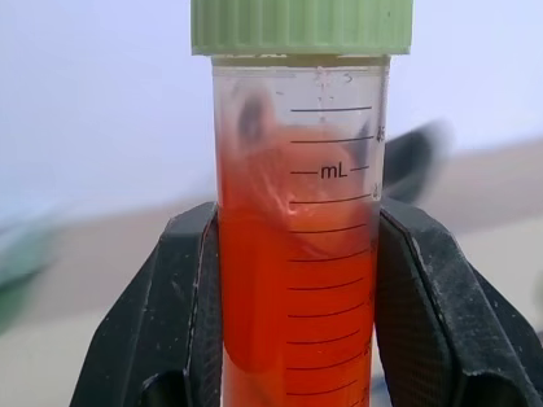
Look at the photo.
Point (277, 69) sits 7.0 centimetres from the camera.
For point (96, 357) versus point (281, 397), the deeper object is point (281, 397).
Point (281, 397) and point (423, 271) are 3.4 centimetres apart.
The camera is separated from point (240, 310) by 8.5 centimetres.
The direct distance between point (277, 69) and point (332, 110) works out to 1.0 centimetres.
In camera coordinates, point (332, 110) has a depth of 7.2 centimetres.
